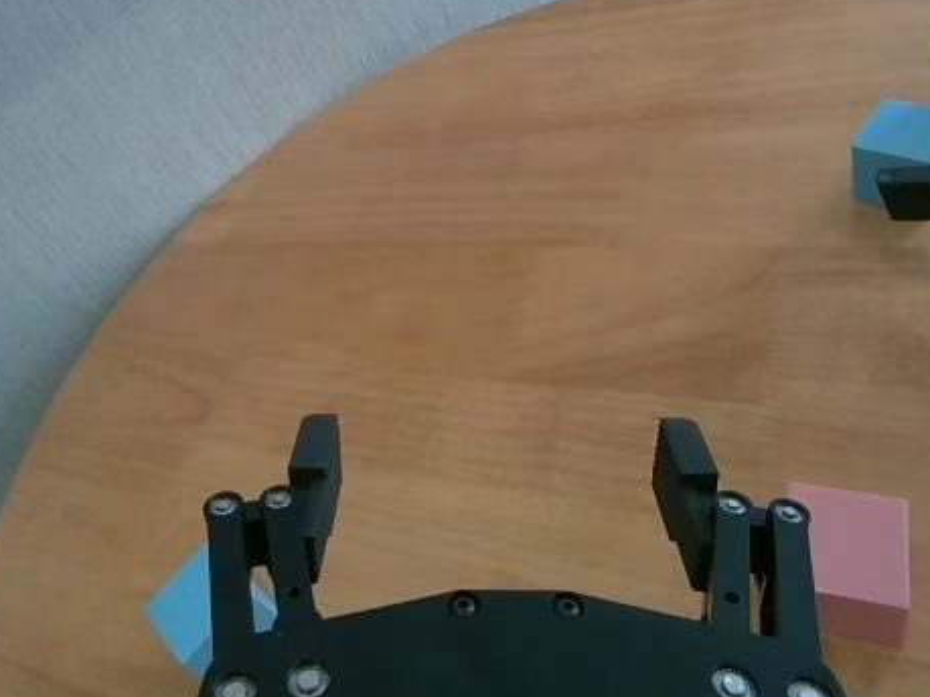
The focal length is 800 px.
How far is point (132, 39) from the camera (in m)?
0.44
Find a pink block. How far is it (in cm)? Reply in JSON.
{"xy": [856, 529], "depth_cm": 21.3}
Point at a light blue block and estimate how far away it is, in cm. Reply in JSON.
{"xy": [906, 134], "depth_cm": 30.3}
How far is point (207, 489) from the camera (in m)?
0.34
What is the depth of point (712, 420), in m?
0.28
